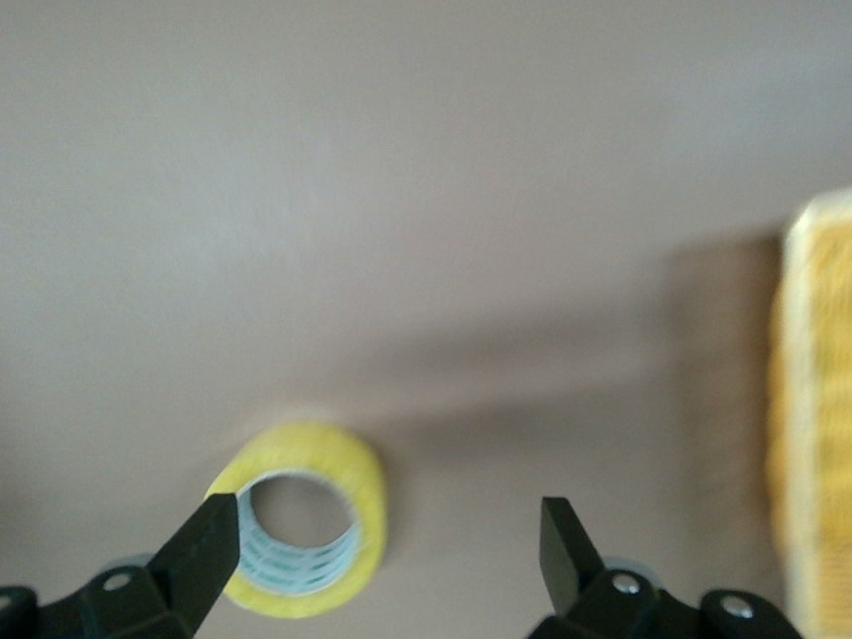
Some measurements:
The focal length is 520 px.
Measured along the approach axis, the fingertips are short of the tape located at x=309, y=517 by 18.1 centimetres.
The side of the gripper that the tape located at x=309, y=517 is on is the left.
In the gripper's frame, the tape located at x=309, y=517 sits relative to its pointing line, up or down, at 9.7 centimetres down.
